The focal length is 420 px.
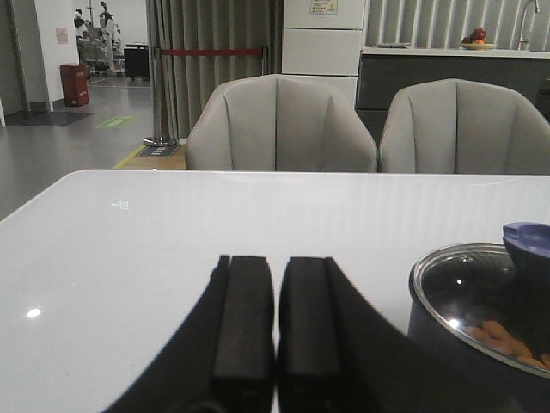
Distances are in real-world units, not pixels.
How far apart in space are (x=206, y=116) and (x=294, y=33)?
2232 mm

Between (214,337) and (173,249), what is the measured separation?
49.6 cm

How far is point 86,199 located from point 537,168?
1.053 m

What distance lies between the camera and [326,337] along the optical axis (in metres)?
0.087

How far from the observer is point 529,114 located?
1.105 meters

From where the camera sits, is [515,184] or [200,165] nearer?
[515,184]

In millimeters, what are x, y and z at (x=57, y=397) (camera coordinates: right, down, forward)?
(-169, 163, 329)

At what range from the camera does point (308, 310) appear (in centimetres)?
9.4

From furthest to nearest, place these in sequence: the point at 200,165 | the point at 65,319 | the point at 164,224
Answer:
the point at 200,165, the point at 164,224, the point at 65,319

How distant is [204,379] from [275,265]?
46.2 cm

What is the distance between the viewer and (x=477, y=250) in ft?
1.284

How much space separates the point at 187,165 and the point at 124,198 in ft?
1.105

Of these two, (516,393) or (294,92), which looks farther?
(294,92)

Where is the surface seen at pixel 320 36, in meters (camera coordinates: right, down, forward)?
(0.327, -1.089, 3.061)

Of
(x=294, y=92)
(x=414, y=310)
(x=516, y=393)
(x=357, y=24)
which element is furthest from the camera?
(x=357, y=24)

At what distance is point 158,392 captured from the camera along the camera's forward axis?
0.064 meters

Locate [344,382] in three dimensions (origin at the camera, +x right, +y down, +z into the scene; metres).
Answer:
(0.012, 0.035, 0.077)

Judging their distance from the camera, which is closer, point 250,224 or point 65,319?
point 65,319

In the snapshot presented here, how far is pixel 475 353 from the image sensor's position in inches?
10.35

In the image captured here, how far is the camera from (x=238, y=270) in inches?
4.08

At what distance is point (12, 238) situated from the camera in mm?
573

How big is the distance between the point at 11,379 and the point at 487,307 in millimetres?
420

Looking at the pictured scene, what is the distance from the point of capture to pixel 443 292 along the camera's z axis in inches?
15.43
